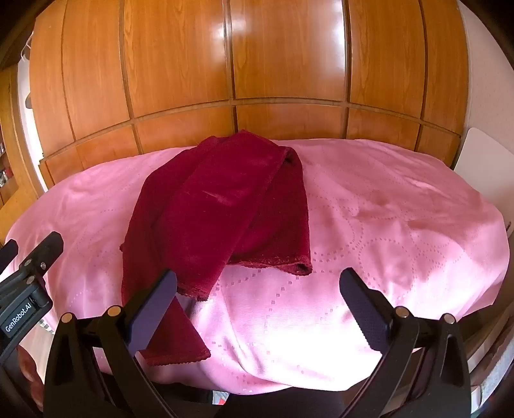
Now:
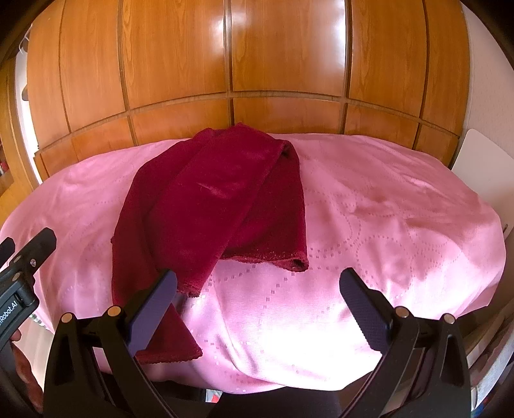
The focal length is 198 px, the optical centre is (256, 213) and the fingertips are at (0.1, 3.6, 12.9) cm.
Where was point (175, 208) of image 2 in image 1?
[183, 216]
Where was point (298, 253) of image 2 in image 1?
[302, 257]
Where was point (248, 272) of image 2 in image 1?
[254, 276]
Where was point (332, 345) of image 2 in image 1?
[335, 346]
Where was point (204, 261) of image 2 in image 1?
[211, 266]
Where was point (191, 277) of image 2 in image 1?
[199, 282]
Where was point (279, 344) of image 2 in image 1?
[285, 345]
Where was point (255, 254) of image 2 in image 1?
[261, 259]
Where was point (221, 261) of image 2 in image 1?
[228, 266]
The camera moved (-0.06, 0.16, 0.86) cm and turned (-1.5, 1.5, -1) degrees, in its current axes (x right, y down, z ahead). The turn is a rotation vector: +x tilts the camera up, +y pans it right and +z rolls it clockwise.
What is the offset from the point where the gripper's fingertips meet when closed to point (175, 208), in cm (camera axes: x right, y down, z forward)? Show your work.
Same point in image 1: (183, 216)
Lens distortion: small
Without the rotation = (183, 216) rotated by (1.5, -1.5, 1) degrees = (177, 209)
Shift in x = 177 - 175 = 2 px, too small to triangulate
Estimated depth ≈ 23.9 cm
Right of the camera ≈ -10.3 cm
Down from the camera ≈ -0.7 cm
From the fingertips = (right, down, depth) - fingertips = (-10.3, -0.7, 23.9) - (0.1, 3.6, 12.9) = (-10.4, -4.3, 11.0) cm
Is that point where the fingertips would close? no
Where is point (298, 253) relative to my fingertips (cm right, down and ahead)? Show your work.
Same point in image 1: (302, 257)
Lens distortion: small
Without the rotation = (302, 257) rotated by (1.5, -1.5, 1) degrees = (296, 252)
Shift in x = 296 - 298 = -2 px, too small to triangulate
Estimated depth ≈ 21.2 cm
Right of the camera ≈ 4.7 cm
Down from the camera ≈ 4.4 cm
From the fingertips = (right, down, depth) - fingertips = (4.7, 4.4, 21.2) - (0.1, 3.6, 12.9) = (4.6, 0.8, 8.3) cm
Is that point where the fingertips would close? no
